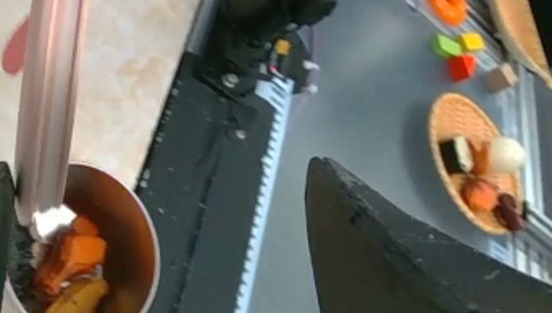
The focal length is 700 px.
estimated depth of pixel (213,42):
26.3 inches
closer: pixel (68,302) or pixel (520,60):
pixel (68,302)
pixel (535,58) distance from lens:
44.6 inches
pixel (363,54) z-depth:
33.8 inches
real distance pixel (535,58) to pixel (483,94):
6.6 inches
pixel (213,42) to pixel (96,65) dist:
5.5 inches
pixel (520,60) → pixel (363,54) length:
15.2 inches
